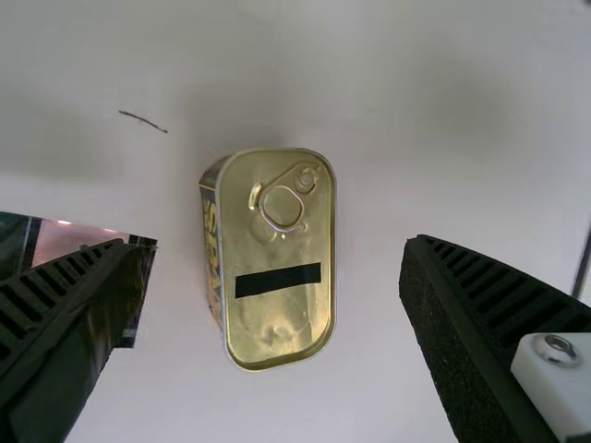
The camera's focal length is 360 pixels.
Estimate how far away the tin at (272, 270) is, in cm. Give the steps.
True size ≈ 9.3 cm
Opposite edges: (265, 150), (279, 364)
Size in the image = √((279 − 265)² + (364 − 150)²) = 214 px
Depth = focal length × true size / size in the image = 360 × 9.3 / 214 = 15.6 cm
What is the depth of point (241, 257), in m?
0.14
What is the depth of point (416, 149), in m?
0.23
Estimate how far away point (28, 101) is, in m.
0.15
